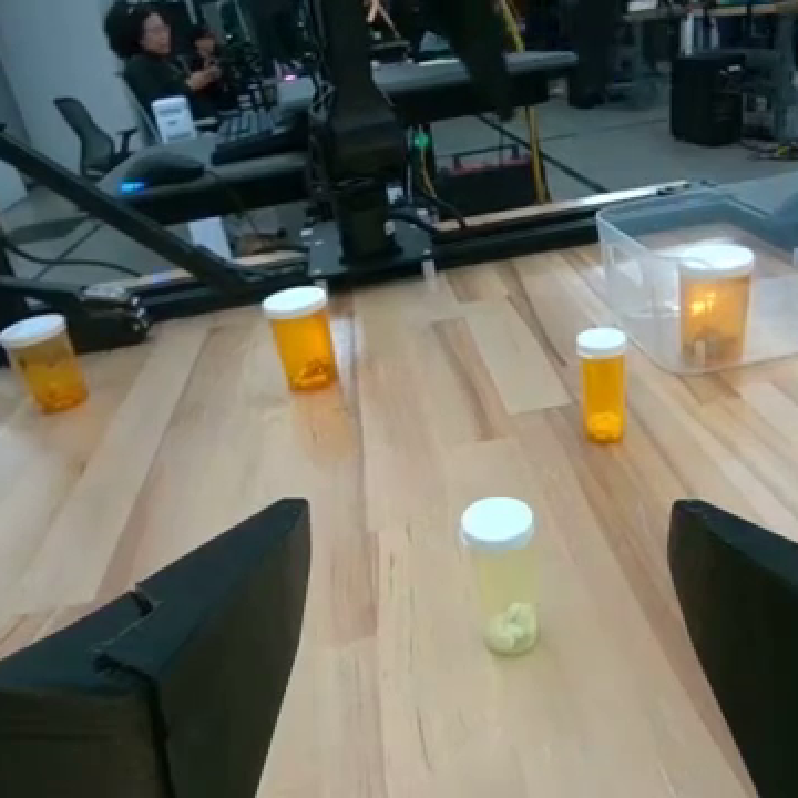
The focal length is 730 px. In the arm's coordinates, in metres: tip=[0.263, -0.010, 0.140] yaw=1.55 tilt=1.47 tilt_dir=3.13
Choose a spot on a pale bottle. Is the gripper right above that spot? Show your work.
Pale bottle: pixel (499, 575)
Going straight down, the gripper lands: below the picture
Error right in the picture ≈ -0.003 m
Error up in the picture ≈ 0.129 m
Picture right, in the arm's axes = (cos(yaw), sin(yaw)) = (cos(1.55), sin(1.55)) = (0.021, 1.000)
Picture up, in the arm's axes = (-sin(yaw), cos(yaw)) = (-1.000, 0.021)
Move = error right · picture right + error up · picture up = -0.003 · (0.021, 1.000) + 0.129 · (-1.000, 0.021) = (-0.129, 0.000) m
Target = tip + move = (0.263, -0.010) + (-0.129, 0.000) = (0.134, -0.010) m
Distance to move = √((-0.129)² + 0.000²) = 0.129 m
Lined up (within 0.02 m)? 0.129 ≥ 0.02, so no
